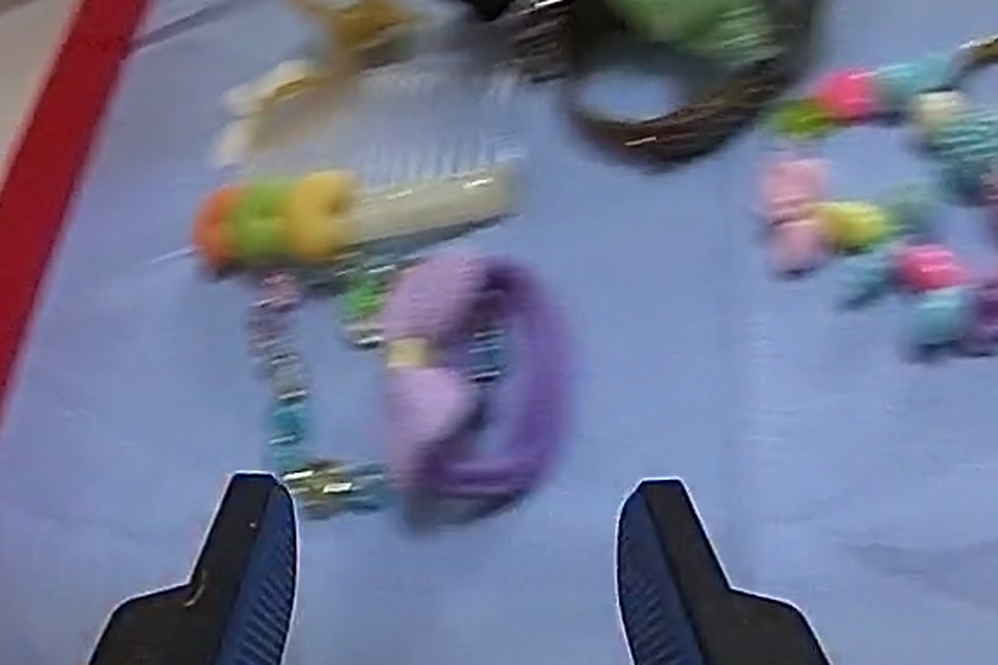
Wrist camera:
1. What's the distance to the purple scrunchie from the camera position? Use mm. Format: JSON
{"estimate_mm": 205}
2. What's the grasp width for the purple scrunchie? Use mm. Format: JSON
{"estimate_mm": 34}
